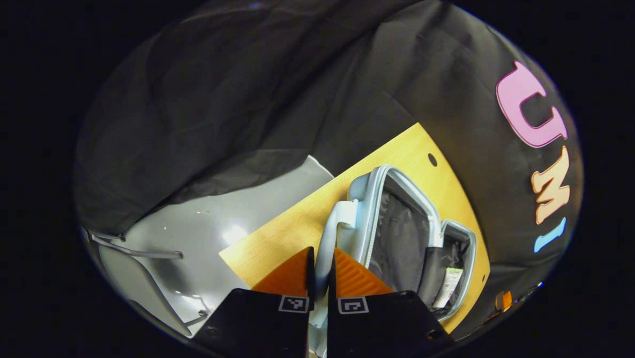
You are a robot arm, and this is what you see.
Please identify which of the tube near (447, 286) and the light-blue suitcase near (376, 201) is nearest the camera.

light-blue suitcase

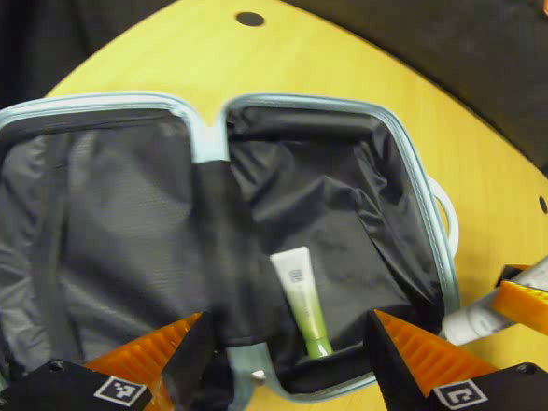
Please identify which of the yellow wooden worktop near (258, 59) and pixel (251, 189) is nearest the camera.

pixel (251, 189)

